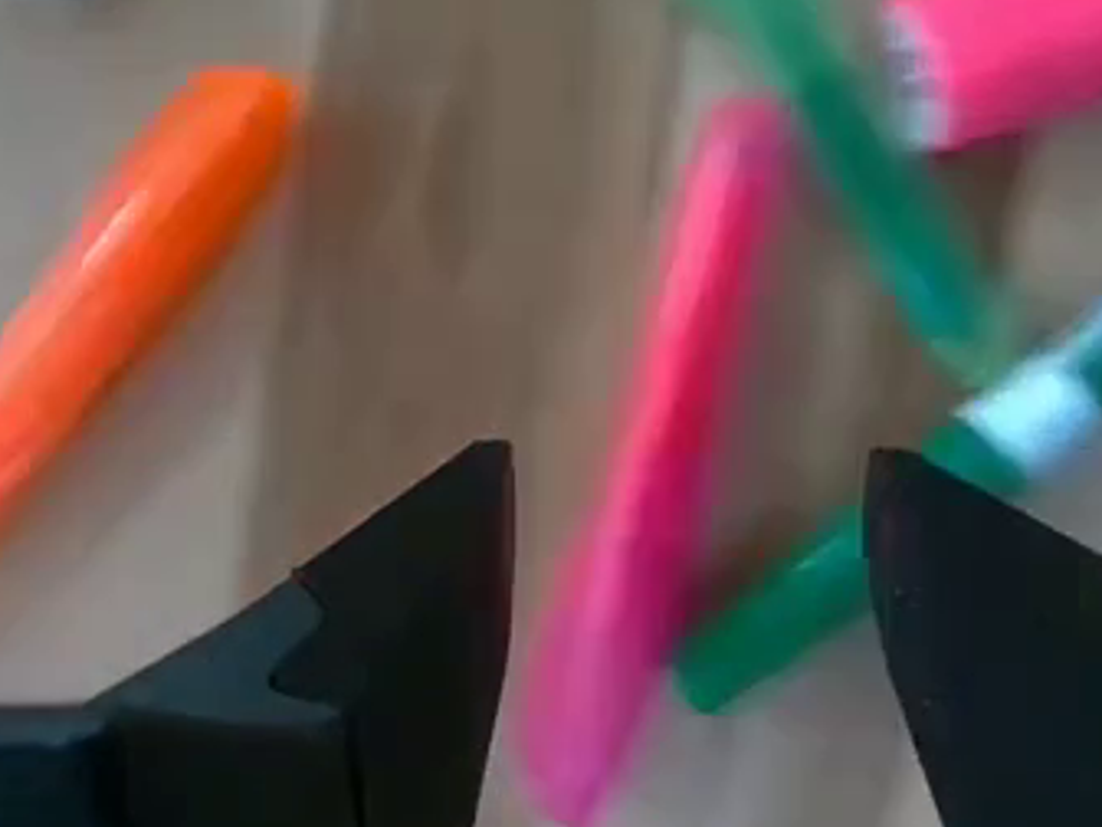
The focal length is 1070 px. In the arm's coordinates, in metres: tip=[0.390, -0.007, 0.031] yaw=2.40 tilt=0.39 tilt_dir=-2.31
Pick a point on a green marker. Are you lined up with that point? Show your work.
Green marker: at (778, 31)
Where the gripper would land: (700, 484)
Error right in the picture ≈ 0.009 m
Error up in the picture ≈ 0.053 m
Picture right, in the arm's axes = (cos(yaw), sin(yaw)) = (cos(2.40), sin(2.40)) = (-0.737, 0.675)
Picture up, in the arm's axes = (-sin(yaw), cos(yaw)) = (-0.675, -0.737)
Move = error right * picture right + error up * picture up = 0.009 * (-0.737, 0.675) + 0.053 * (-0.675, -0.737) = (-0.042, -0.033) m
New position = tip + move = (0.390, -0.007) + (-0.042, -0.033) = (0.348, -0.040) m
Distance to move = sqrt((-0.042)^2 + (-0.033)^2) = 0.053 m
Lined up (within 0.02 m)? 0.053 >= 0.02, so no
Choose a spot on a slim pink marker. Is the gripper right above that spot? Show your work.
Slim pink marker: at (657, 428)
Where the gripper would land: (700, 484)
Error right in the picture ≈ -0.005 m
Error up in the picture ≈ 0.007 m
Picture right, in the arm's axes = (cos(yaw), sin(yaw)) = (cos(2.40), sin(2.40)) = (-0.737, 0.675)
Picture up, in the arm's axes = (-sin(yaw), cos(yaw)) = (-0.675, -0.737)
Move = error right * picture right + error up * picture up = -0.005 * (-0.737, 0.675) + 0.007 * (-0.675, -0.737) = (-0.001, -0.009) m
New position = tip + move = (0.390, -0.007) + (-0.001, -0.009) = (0.389, -0.016) m
Distance to move = sqrt((-0.001)^2 + (-0.009)^2) = 0.009 m
Lined up (within 0.02 m)? 0.009 < 0.02, so yes
